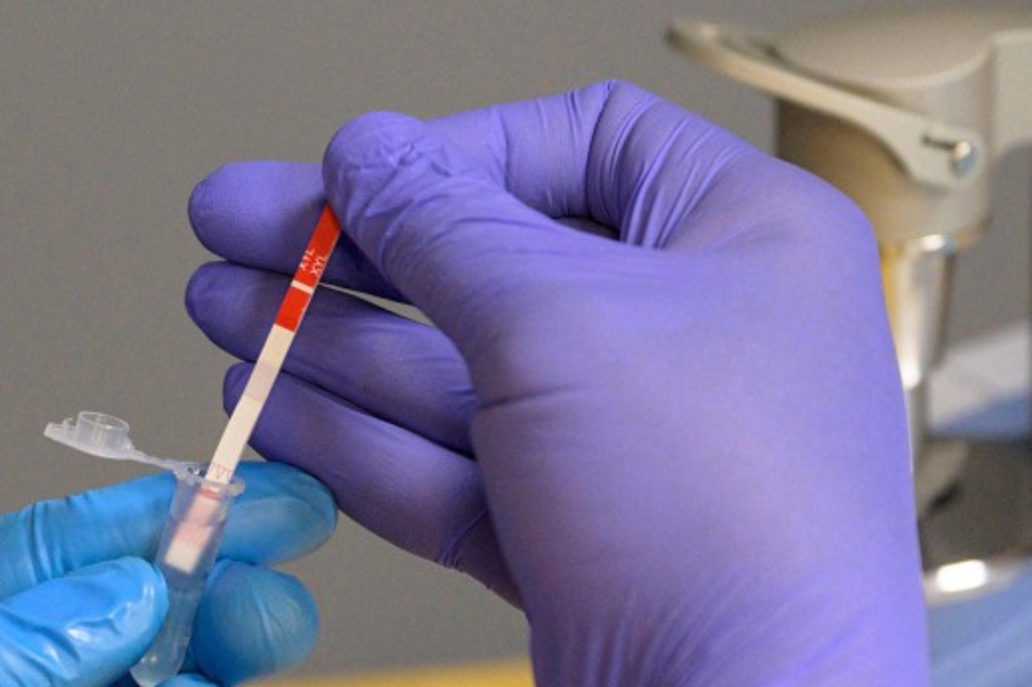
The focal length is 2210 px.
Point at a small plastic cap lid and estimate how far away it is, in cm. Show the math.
Position in the image: (104, 439)
Edges: (48, 425), (186, 464)
Size in the image = sqrt((186 - 48)**2 + (464 - 425)**2) = 143 px
Physical size ~ 2.4 cm
Distance from the camera = focal length * physical size / size in the image = 2210 * 2.4 / 143 = 37.1 cm
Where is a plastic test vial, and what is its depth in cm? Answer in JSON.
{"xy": [186, 566], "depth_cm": 38.0}
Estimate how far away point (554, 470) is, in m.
0.34
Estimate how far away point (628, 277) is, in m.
0.35
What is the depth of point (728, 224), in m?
0.37
